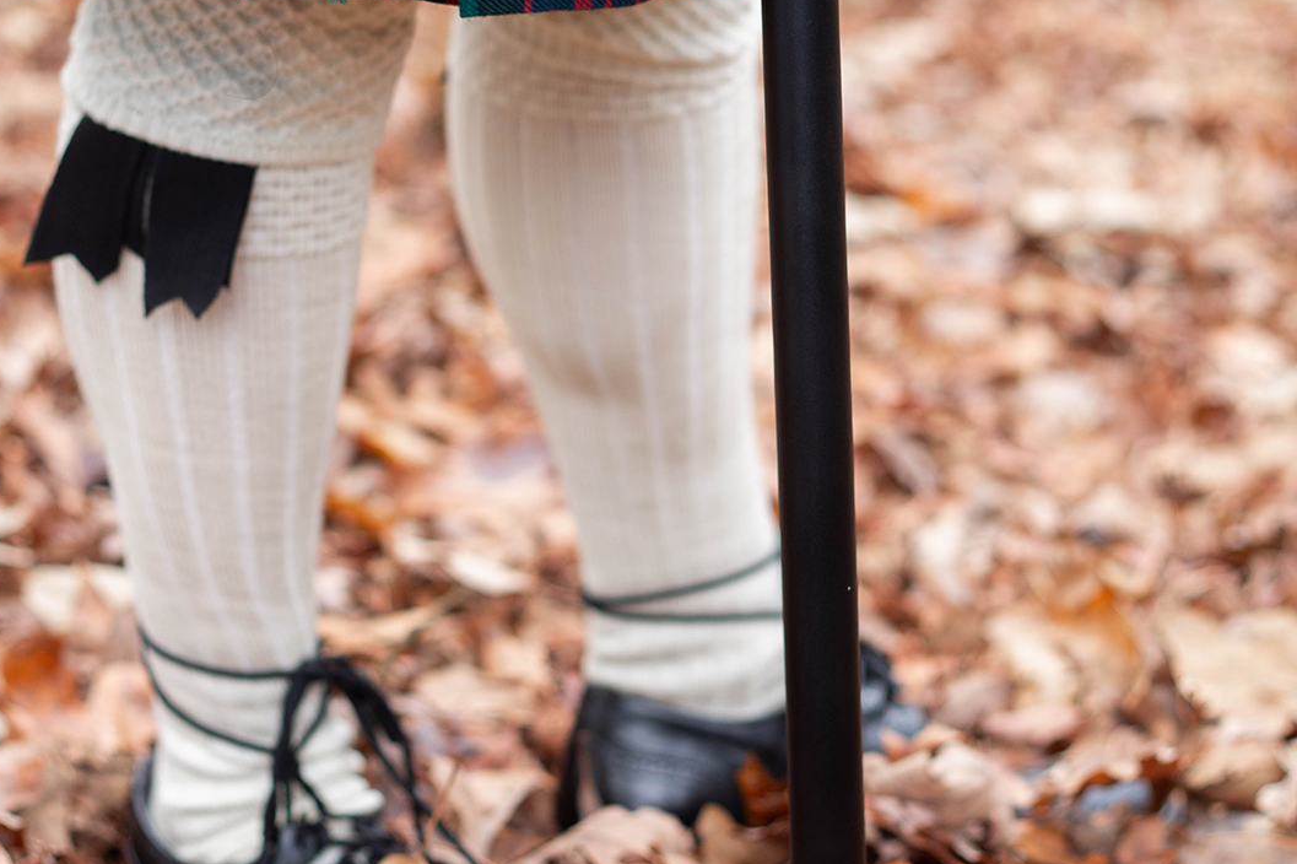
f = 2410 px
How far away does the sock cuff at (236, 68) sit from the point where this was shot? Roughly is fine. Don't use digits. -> Thirty-five inches
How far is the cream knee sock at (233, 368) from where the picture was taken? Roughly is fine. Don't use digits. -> Thirty-seven inches
